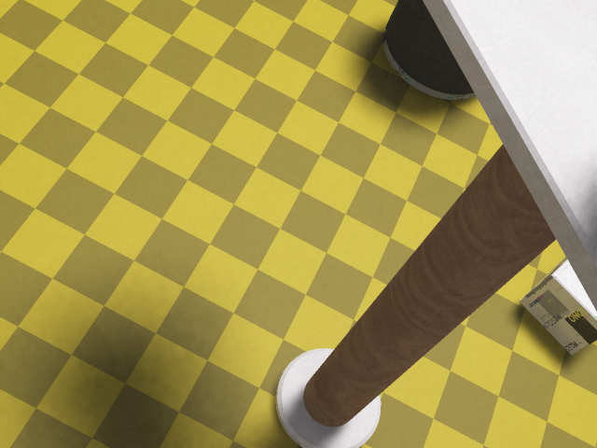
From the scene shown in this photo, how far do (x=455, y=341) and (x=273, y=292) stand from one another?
0.363 feet

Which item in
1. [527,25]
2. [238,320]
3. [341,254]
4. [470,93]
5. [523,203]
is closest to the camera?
[527,25]

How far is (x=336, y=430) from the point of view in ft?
1.304

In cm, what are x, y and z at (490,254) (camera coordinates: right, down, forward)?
(5.7, 0.9, 22.9)

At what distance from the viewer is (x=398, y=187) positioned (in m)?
0.492

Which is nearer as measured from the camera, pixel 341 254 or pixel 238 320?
pixel 238 320

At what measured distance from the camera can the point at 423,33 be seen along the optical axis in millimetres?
494

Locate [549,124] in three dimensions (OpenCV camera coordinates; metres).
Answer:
(0.053, -0.021, 0.162)

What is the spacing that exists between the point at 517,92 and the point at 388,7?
0.426 meters

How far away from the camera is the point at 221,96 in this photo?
49.3cm

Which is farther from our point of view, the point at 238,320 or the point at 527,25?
the point at 238,320

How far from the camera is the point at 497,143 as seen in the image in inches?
20.90

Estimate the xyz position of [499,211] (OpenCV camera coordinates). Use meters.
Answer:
(0.056, -0.004, 0.216)

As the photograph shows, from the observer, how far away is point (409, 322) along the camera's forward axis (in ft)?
0.921

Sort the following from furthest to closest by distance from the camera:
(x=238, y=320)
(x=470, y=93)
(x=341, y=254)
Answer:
(x=470, y=93), (x=341, y=254), (x=238, y=320)

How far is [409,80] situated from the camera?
0.527 metres

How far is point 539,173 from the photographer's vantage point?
157mm

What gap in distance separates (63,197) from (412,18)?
0.246 metres

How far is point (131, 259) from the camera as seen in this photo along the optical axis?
425 millimetres

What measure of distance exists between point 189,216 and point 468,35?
296 mm

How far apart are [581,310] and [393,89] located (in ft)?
0.644

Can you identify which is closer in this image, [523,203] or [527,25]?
[527,25]

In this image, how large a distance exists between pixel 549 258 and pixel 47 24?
13.94 inches
